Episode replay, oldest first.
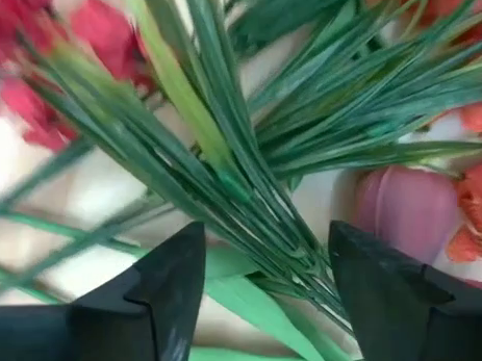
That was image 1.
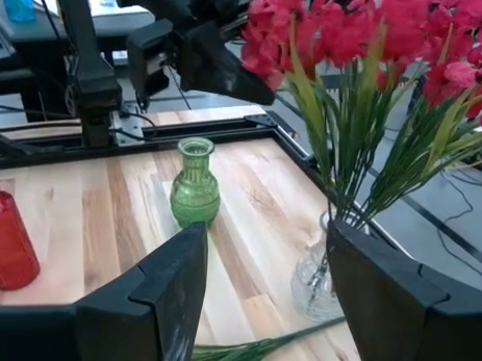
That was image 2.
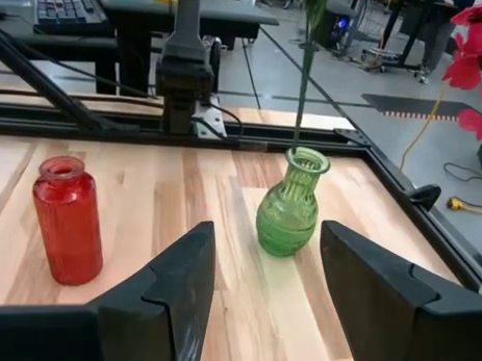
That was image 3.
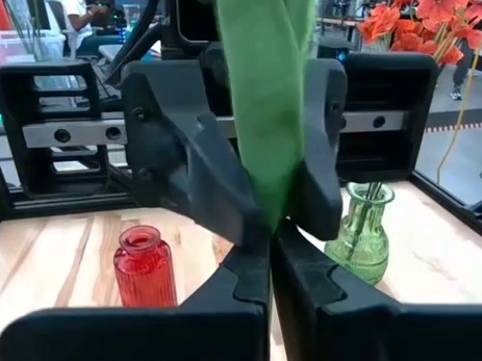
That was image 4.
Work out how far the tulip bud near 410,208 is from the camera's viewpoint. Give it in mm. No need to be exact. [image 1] 123mm.
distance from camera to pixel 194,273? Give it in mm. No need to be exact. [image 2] 83mm.
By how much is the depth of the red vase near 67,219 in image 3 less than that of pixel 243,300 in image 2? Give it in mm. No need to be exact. 121mm.
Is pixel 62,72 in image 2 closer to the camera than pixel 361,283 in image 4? No.
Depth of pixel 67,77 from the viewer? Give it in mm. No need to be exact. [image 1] 123mm.
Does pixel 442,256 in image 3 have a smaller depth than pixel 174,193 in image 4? No.
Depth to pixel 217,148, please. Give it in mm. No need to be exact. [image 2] 709mm.
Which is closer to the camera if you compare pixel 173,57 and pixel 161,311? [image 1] Pixel 161,311.
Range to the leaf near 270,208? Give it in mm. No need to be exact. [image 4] 109mm.
